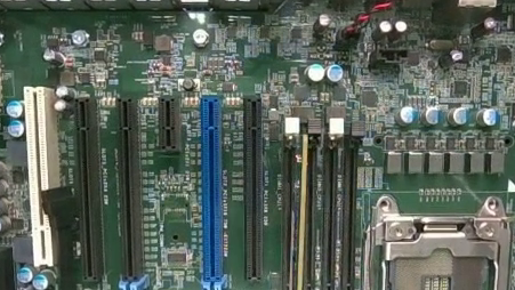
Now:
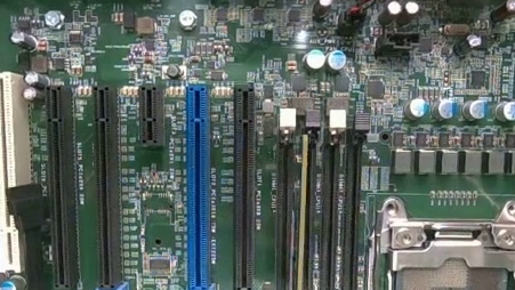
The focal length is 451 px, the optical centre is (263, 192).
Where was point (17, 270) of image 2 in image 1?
[50, 264]
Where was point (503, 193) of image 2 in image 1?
[483, 190]
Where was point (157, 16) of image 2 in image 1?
[173, 34]
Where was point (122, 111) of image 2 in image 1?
[142, 120]
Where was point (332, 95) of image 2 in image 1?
[331, 104]
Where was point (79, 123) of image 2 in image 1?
[103, 131]
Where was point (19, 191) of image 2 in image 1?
[52, 193]
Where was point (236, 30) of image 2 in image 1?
[245, 46]
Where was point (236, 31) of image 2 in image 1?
[245, 47]
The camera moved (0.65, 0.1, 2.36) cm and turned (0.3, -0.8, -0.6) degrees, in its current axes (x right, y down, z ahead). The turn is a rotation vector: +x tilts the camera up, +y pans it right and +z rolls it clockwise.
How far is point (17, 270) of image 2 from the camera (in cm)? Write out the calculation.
In image 1: (50, 264)
Lens distortion: small
Corrected for the turn = (50, 264) rotated by (-0.3, 0.8, 0.6) degrees = (57, 264)
Disparity in x = 57 - 17 = 40 px
Pixels from centre = 57 - 263 = -206 px
Depth = (focal length × move right - pixels from centre × move ahead) / disparity = (451 × 0.65 - (-206) × 2.36) / 40 = (293.15 - (-486.16)) / 40 = 779.31 / 40 = 19.5 cm
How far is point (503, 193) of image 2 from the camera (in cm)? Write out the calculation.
In image 1: (483, 190)
Lens distortion: small
Corrected for the turn = (483, 190) rotated by (-0.3, 0.8, 0.6) degrees = (491, 195)
Disparity in x = 491 - 503 = -12 px
Pixels from centre = 491 - 263 = 228 px
Depth = (focal length × move right - pixels from centre × move ahead) / disparity = (451 × 0.65 - 228 × 2.36) / (-12) = (293.15 - 538.08) / (-12) = -244.93 / (-12) = 20.4 cm
